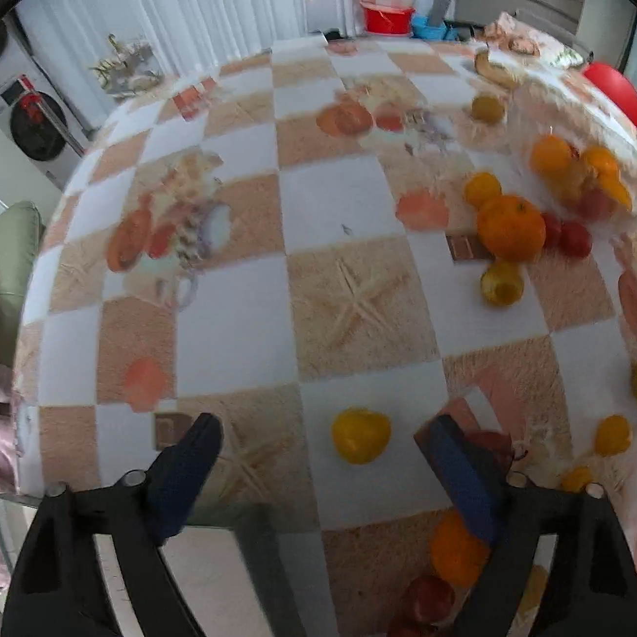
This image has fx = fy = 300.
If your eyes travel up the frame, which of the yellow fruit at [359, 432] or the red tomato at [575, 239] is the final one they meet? The red tomato
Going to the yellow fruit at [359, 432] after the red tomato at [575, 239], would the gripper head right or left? Left
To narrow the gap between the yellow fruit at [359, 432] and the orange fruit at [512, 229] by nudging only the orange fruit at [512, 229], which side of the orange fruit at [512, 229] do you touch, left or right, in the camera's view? Right
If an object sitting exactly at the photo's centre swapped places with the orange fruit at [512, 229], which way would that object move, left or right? Right
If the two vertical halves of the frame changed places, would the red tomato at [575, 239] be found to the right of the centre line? No
